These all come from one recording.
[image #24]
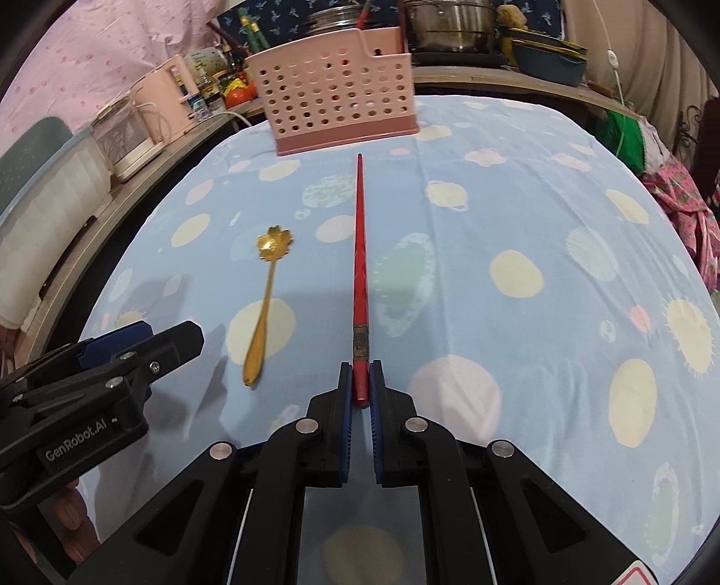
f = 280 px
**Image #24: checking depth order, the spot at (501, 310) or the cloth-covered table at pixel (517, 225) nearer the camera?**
Going with the spot at (501, 310).

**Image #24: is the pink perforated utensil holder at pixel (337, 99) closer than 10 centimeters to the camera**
No.

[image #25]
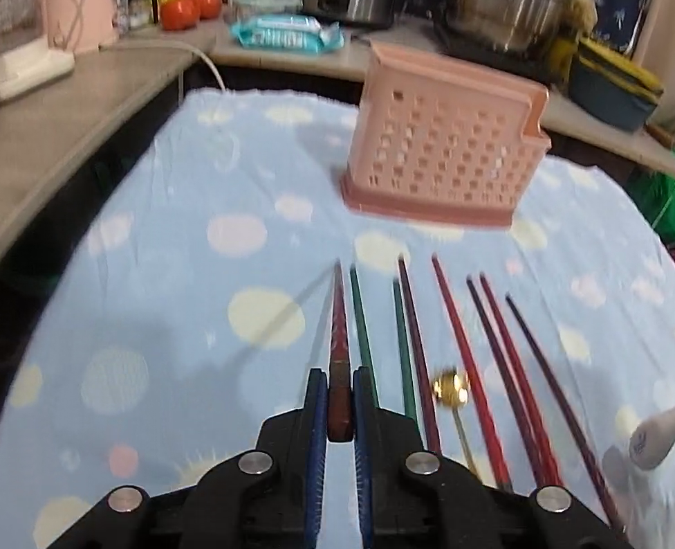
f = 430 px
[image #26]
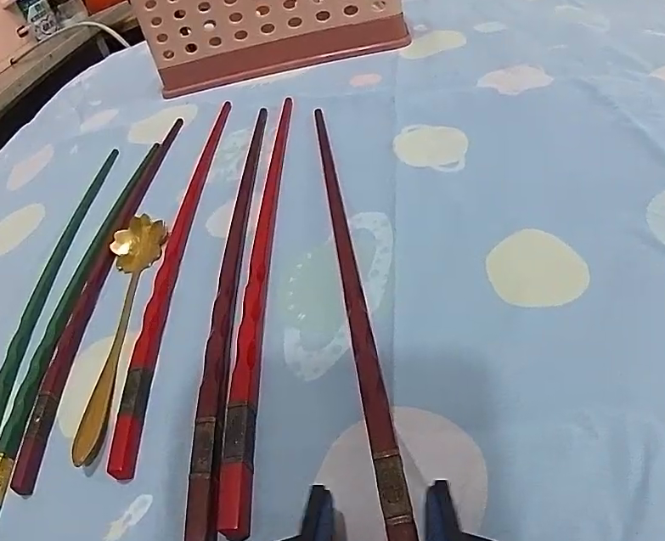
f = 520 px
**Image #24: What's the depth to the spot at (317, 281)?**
I'd estimate 17.1 centimeters.

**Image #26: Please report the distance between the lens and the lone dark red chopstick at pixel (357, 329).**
16.3 centimeters from the camera.

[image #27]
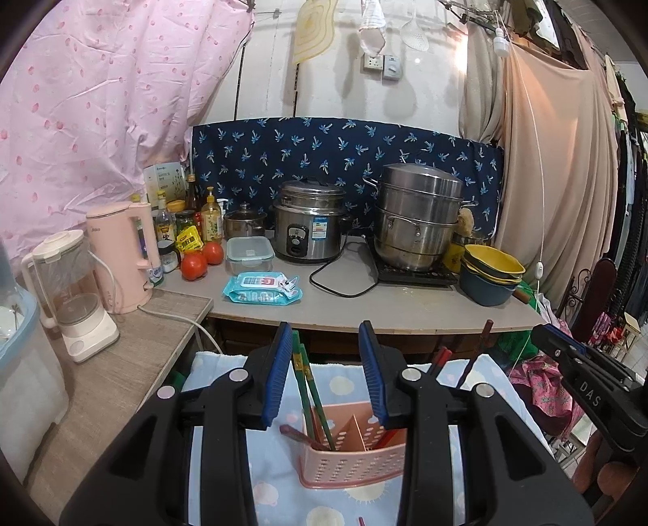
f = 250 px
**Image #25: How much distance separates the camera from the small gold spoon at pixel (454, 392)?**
26.4 centimeters from the camera.

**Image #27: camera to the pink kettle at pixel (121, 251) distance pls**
Roughly 41.2 centimeters.

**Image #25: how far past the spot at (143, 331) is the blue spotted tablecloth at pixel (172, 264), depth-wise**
My estimate is 4.3 centimeters.

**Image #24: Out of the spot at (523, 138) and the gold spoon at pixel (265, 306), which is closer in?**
the gold spoon at pixel (265, 306)

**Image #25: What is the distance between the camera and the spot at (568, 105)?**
The spot at (568, 105) sits about 78.2 centimeters away.

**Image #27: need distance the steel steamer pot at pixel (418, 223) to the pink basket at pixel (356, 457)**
Roughly 63.4 centimeters.

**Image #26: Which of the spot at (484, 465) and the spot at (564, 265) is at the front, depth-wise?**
I'd say the spot at (484, 465).

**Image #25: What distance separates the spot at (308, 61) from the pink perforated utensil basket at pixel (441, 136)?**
Somewhere around 41.0 centimeters.

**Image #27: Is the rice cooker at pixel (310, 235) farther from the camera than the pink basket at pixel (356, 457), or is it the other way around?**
The more distant is the rice cooker.

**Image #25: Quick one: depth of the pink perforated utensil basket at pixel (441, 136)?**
About 34.4 centimeters from the camera.

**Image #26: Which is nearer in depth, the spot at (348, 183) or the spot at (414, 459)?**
The closer one is the spot at (414, 459).

